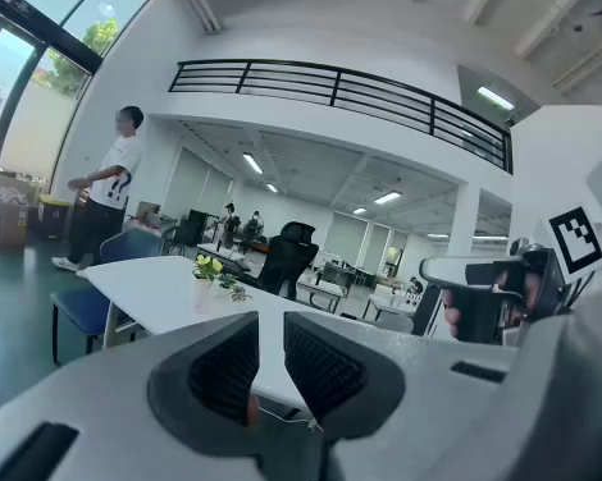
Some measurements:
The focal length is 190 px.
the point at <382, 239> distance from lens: 487 cm
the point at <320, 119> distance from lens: 223 cm
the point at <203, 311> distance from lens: 58 cm
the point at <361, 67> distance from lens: 231 cm
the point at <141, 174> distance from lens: 269 cm
